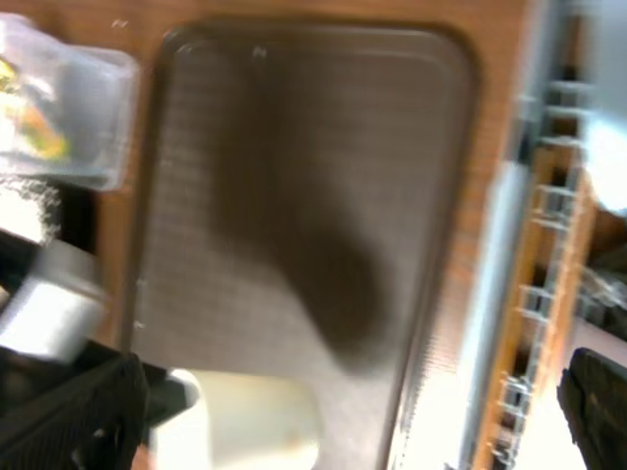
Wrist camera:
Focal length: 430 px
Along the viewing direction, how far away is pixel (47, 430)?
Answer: 2.7 inches
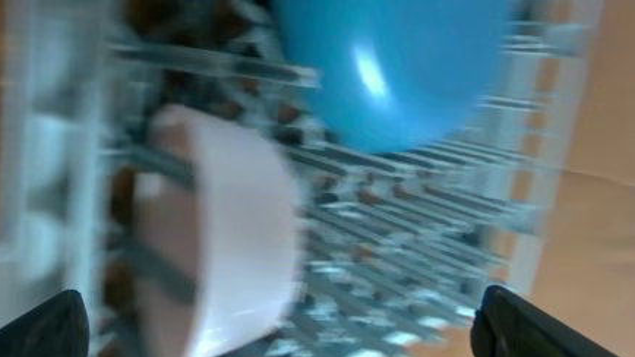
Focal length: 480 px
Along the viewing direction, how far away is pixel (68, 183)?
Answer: 7.4 inches
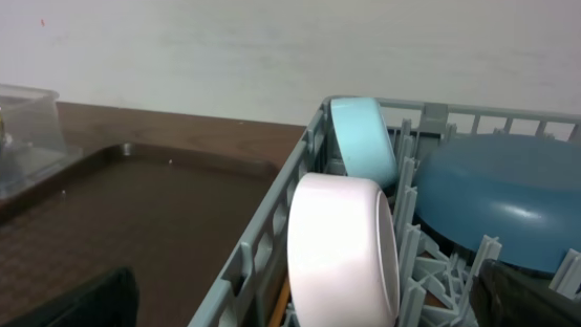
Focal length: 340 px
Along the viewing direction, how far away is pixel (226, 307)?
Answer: 7.7 inches
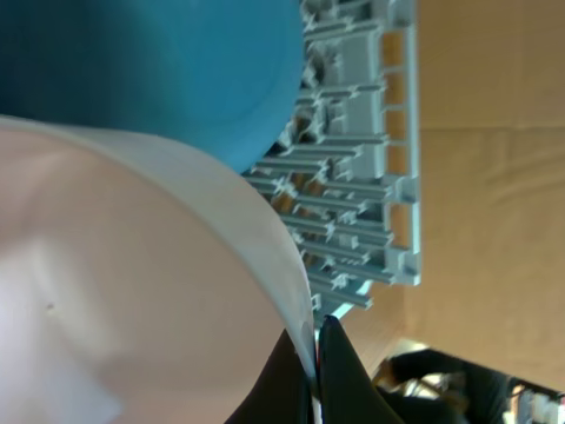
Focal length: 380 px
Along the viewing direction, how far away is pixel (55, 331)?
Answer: 5.8 inches
